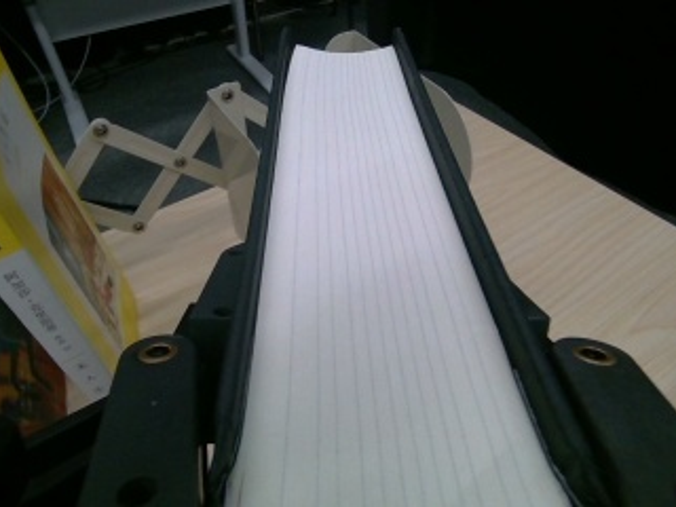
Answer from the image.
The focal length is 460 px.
(1) Depth ordering question: point <491, 311> in front of point <106, 267> relative to the camera? True or false?
Solution: True.
(2) How far does the camera sit from the white page block located at <381, 307>?
Solution: 3.1 in.
(3) At what distance from the camera does the yellow-covered book located at <22, 243> appear?
Solution: 5.3 in.
